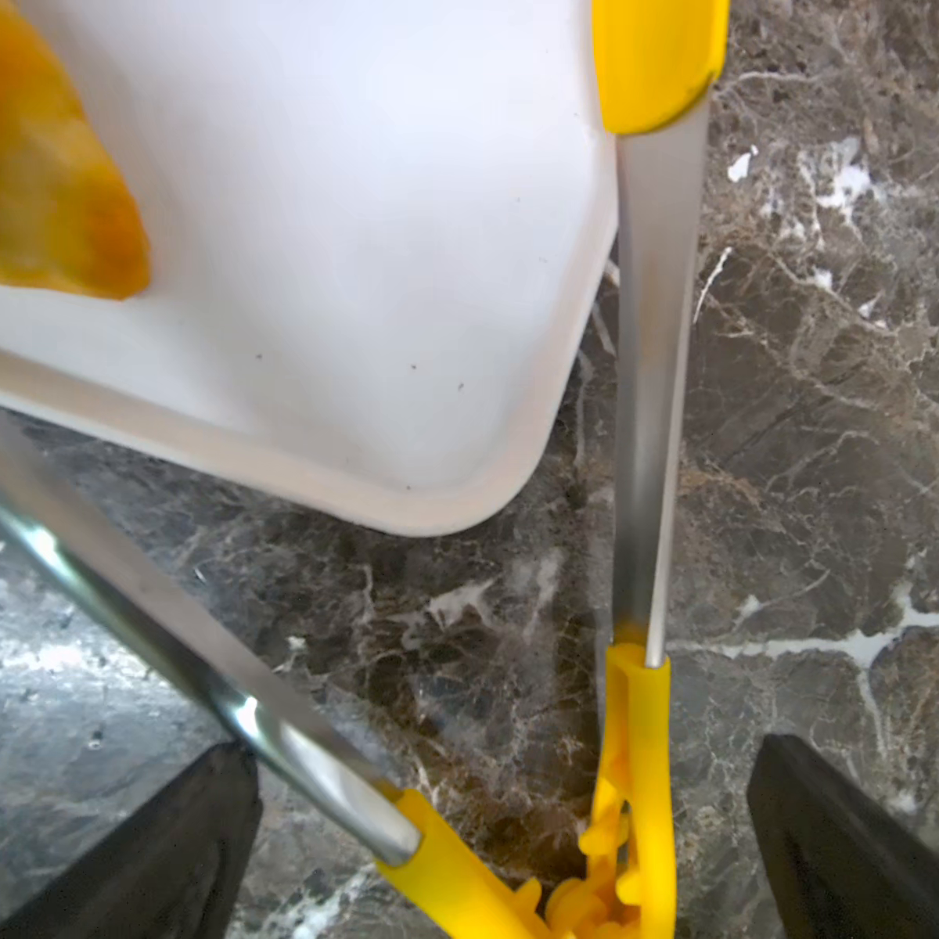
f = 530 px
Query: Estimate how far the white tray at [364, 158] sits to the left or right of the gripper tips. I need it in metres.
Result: Close to 0.038 m left.
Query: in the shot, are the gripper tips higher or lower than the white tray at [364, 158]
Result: The gripper tips are lower in the shot.
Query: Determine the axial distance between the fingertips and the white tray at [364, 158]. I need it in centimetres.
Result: The white tray at [364, 158] is 9.3 cm ahead.
